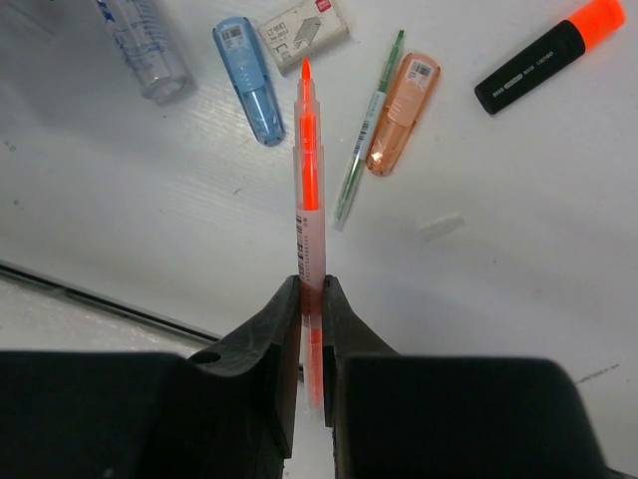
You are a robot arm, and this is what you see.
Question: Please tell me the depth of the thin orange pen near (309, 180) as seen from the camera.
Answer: around 126 mm

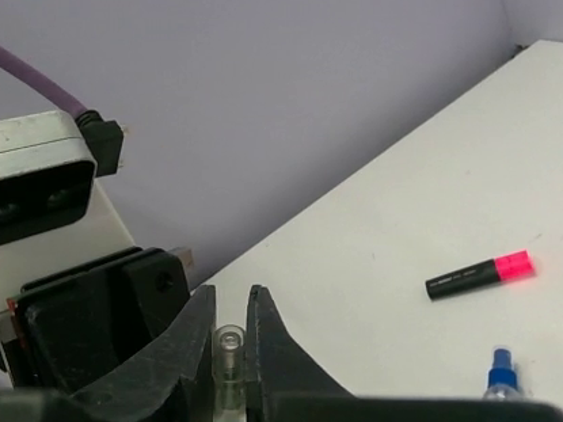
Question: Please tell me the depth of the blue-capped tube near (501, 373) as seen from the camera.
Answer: around 447 mm

